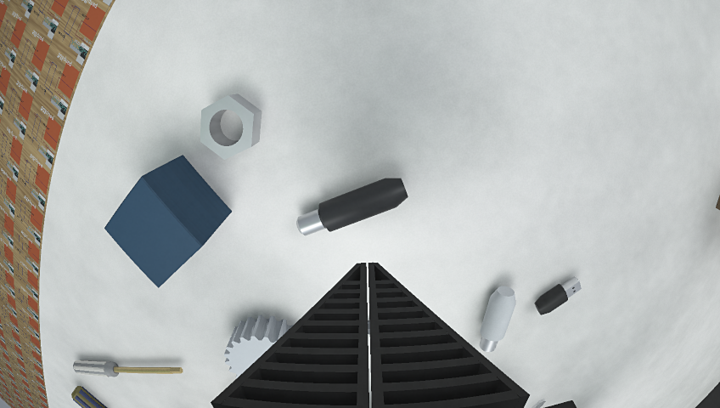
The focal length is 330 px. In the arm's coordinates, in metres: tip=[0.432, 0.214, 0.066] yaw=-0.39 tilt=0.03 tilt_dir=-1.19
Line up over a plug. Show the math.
Plug: at (354, 206)
Where the gripper would land: (365, 233)
Gap right in the image ≈ -0.005 m
Gap up in the image ≈ 0.022 m
Image right, in the arm's axes = (cos(yaw), sin(yaw)) = (cos(-0.39), sin(-0.39)) = (0.925, -0.380)
Image up, in the arm's axes = (-sin(yaw), cos(yaw)) = (0.380, 0.925)
Move = gap right × image right + gap up × image up = -0.005 × (0.925, -0.380) + 0.022 × (0.380, 0.925) = (0.004, 0.022) m
Target = tip + move = (0.432, 0.214) + (0.004, 0.022) = (0.436, 0.236) m
Length of the move = √(0.004² + 0.022²) = 0.022 m
Lined up before moving (within 0.02 m)? 0.022 ≥ 0.02, so no
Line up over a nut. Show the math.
Nut: at (216, 133)
Where the gripper would land: (365, 233)
Gap right in the image ≈ -0.068 m
Gap up in the image ≈ 0.058 m
Image right, in the arm's axes = (cos(yaw), sin(yaw)) = (cos(-0.39), sin(-0.39)) = (0.925, -0.380)
Image up, in the arm's axes = (-sin(yaw), cos(yaw)) = (0.380, 0.925)
Move = gap right × image right + gap up × image up = -0.068 × (0.925, -0.380) + 0.058 × (0.380, 0.925) = (-0.041, 0.079) m
Target = tip + move = (0.432, 0.214) + (-0.041, 0.079) = (0.391, 0.293) m
Length of the move = √((-0.041)² + 0.079²) = 0.089 m
Lined up before moving (within 0.02 m)? 0.089 ≥ 0.02, so no
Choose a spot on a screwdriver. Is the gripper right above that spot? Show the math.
Screwdriver: at (114, 369)
Where the gripper would land: (365, 233)
Gap right in the image ≈ -0.221 m
Gap up in the image ≈ -0.125 m
Image right, in the arm's axes = (cos(yaw), sin(yaw)) = (cos(-0.39), sin(-0.39)) = (0.925, -0.380)
Image up, in the arm's axes = (-sin(yaw), cos(yaw)) = (0.380, 0.925)
Move = gap right × image right + gap up × image up = -0.221 × (0.925, -0.380) + (-0.125) × (0.380, 0.925) = (-0.252, -0.032) m
Target = tip + move = (0.432, 0.214) + (-0.252, -0.032) = (0.180, 0.182) m
Length of the move = √((-0.252)² + (-0.032)²) = 0.254 m
Lined up (within 0.02 m)? 0.254 ≥ 0.02, so no
